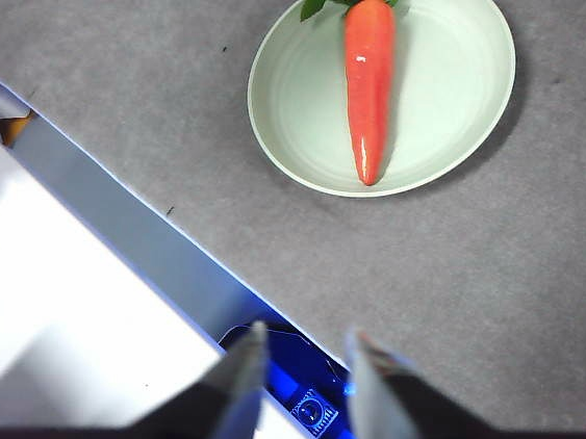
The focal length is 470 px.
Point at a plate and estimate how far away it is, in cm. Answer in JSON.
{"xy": [453, 44], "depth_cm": 36.3}
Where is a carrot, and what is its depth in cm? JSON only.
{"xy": [370, 18], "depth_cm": 34.6}
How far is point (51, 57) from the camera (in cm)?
48.2
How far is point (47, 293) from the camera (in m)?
0.404
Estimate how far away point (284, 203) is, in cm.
37.0
